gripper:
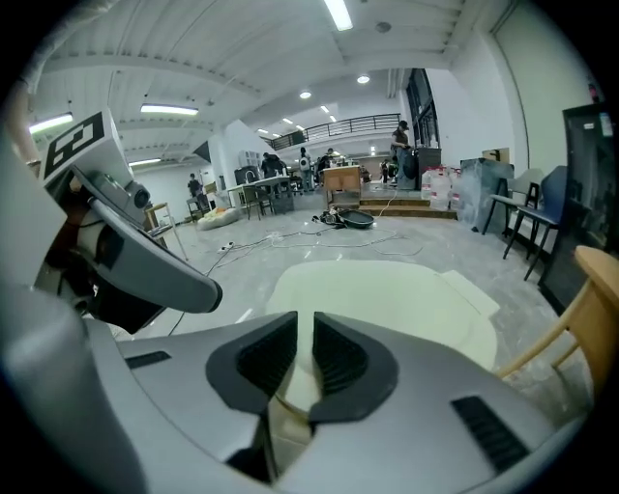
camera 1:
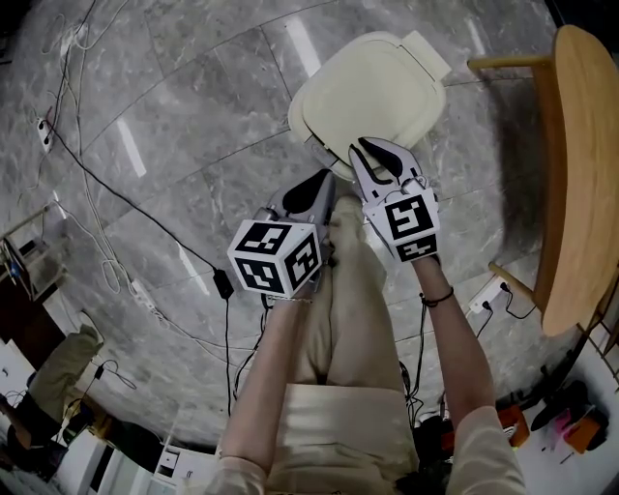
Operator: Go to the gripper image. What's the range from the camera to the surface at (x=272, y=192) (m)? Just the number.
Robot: 3.19
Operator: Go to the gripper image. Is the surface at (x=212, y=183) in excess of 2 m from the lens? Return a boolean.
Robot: True
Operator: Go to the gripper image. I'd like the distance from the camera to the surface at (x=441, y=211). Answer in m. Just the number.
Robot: 1.60
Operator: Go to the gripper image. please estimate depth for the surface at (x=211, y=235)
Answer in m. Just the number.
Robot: 2.32
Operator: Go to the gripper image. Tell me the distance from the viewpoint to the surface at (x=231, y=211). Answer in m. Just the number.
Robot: 3.05
